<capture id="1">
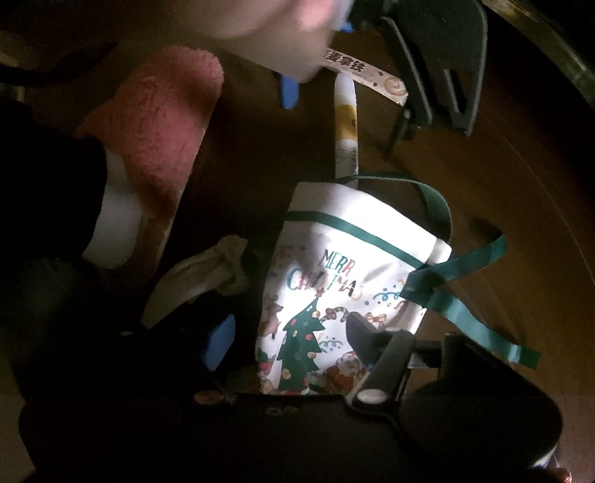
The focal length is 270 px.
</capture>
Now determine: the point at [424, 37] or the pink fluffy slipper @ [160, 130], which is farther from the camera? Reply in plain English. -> That's the pink fluffy slipper @ [160, 130].
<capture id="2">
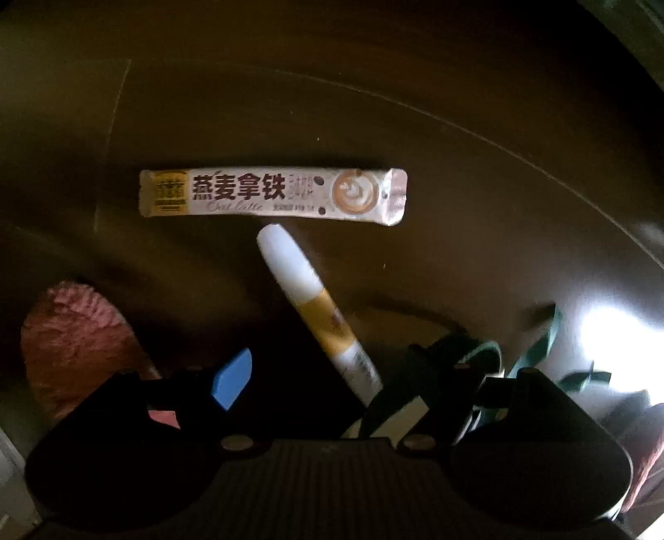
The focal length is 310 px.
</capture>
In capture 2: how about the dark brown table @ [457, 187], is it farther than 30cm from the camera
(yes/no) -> No
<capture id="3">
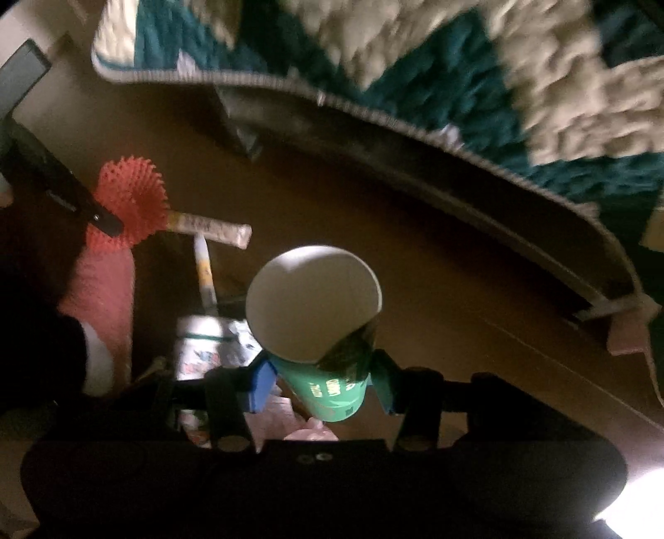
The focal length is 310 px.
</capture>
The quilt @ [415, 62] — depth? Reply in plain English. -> Depth: 14.8cm.
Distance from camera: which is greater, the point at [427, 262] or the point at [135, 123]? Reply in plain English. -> the point at [135, 123]
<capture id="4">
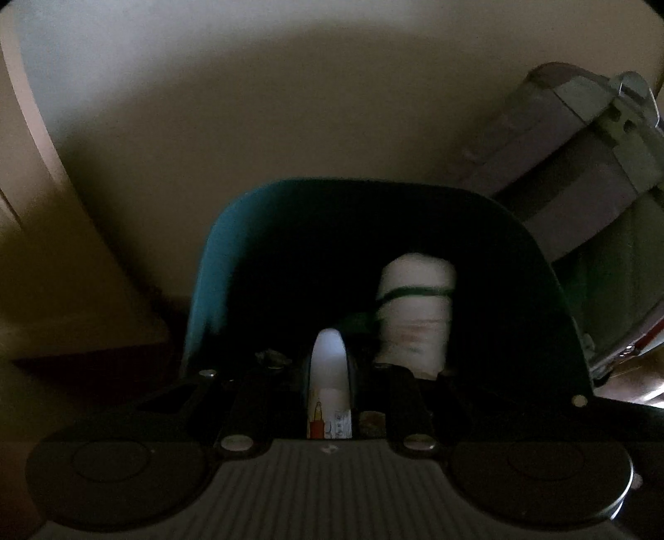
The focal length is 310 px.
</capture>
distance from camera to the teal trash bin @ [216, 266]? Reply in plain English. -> 16.6cm.
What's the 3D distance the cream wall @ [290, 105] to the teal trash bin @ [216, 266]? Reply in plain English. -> 28.5cm or so.
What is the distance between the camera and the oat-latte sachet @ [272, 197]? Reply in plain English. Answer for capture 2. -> Maybe 14.4cm.
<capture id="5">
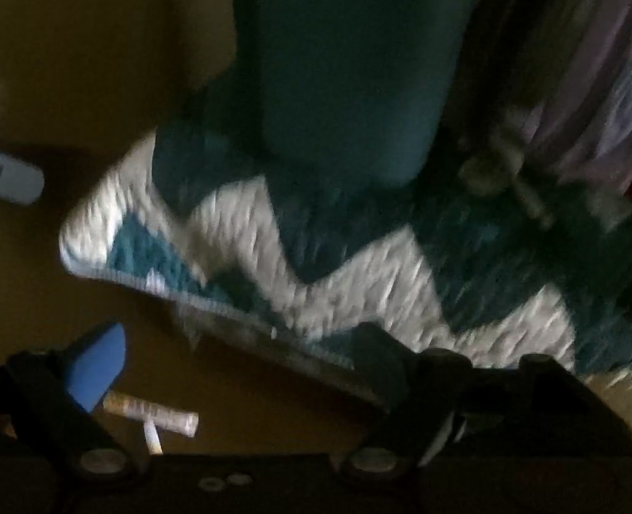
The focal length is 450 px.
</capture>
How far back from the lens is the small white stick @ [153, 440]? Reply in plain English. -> The small white stick @ [153, 440] sits about 61.5cm away.
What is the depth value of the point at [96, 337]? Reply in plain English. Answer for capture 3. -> 33.5cm, roughly.
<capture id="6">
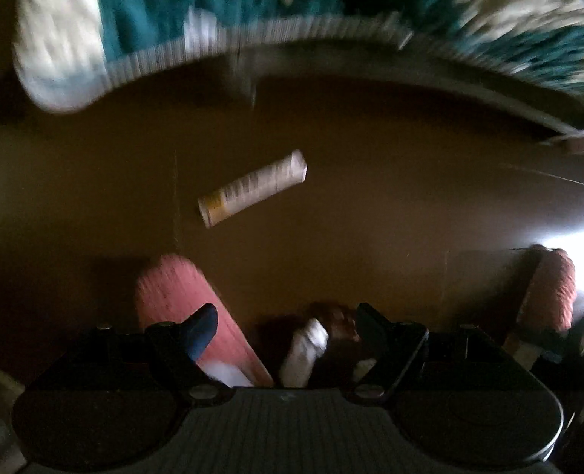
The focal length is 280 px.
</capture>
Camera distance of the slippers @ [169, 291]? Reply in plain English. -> I'd estimate 31.9cm.
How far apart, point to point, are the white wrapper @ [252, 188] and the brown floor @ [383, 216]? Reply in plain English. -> Best guess: 17.6cm.
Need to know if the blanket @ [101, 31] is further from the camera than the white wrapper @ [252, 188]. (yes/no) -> No
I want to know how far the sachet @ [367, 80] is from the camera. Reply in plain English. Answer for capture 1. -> Estimated at 21.7cm.
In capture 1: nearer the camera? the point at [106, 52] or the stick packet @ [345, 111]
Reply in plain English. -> The stick packet @ [345, 111] is nearer the lens.
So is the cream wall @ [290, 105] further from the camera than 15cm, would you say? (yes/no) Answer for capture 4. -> Yes
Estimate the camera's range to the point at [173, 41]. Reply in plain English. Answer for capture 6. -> 15.1cm or so.
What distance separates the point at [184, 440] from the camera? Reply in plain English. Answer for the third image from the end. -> It's 5.7cm away.
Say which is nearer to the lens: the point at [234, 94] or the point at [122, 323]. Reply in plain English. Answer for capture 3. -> The point at [234, 94].
